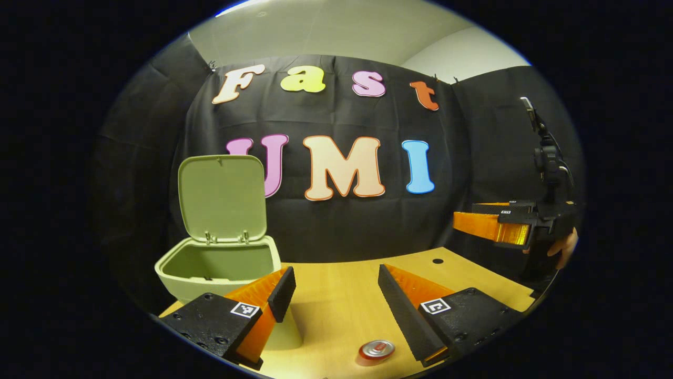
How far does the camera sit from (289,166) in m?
0.662

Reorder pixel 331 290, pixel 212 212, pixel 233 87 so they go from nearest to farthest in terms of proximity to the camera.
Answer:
1. pixel 212 212
2. pixel 331 290
3. pixel 233 87

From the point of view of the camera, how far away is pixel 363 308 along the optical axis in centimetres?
37.7

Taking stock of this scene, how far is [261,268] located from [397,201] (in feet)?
2.010

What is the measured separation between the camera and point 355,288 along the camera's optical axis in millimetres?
484

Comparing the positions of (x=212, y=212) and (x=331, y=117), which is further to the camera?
(x=331, y=117)

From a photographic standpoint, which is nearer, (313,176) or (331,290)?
(331,290)

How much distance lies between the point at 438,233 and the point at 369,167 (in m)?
0.539

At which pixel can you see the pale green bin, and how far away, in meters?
(221, 265), 0.290 meters

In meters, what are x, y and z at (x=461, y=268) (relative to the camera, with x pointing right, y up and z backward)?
(0.526, -0.359, -0.489)

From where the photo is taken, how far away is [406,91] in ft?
2.275

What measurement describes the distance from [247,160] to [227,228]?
168mm

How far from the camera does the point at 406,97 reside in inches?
27.39

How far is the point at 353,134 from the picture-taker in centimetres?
68.4

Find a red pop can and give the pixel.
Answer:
(376, 349)

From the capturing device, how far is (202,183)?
0.261m

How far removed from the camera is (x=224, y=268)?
0.969ft

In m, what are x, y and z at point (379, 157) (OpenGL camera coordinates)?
(0.189, 0.175, -0.699)

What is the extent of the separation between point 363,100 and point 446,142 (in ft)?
1.581

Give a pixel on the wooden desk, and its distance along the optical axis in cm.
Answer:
(342, 284), 51.3 cm
